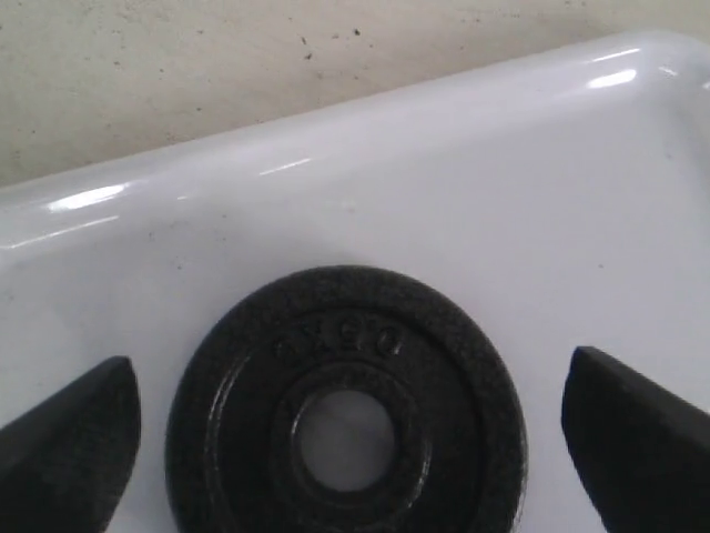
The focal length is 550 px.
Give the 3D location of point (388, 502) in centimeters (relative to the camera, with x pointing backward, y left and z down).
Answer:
(-13.5, -0.9, 6.4)

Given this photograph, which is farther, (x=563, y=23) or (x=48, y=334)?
(x=563, y=23)

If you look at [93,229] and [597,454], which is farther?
[93,229]

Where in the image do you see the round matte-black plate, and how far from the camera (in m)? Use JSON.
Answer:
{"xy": [449, 378], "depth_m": 0.142}

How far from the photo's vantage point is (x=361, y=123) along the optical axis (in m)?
0.167

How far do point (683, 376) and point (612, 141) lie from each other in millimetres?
76

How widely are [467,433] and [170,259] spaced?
0.095 m

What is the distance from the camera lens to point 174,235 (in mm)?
162

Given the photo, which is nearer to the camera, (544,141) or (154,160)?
(154,160)

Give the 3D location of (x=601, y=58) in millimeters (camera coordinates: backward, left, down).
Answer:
(-183, -82, -61)

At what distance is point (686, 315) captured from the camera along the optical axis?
169 millimetres

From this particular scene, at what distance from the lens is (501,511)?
5.25 inches

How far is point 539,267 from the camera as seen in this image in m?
0.169

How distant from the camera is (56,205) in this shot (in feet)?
0.506

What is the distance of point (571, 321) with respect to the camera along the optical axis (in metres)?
0.166

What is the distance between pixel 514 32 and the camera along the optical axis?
0.195 metres

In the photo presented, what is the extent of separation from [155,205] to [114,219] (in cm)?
1.2

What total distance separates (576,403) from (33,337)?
5.49 inches
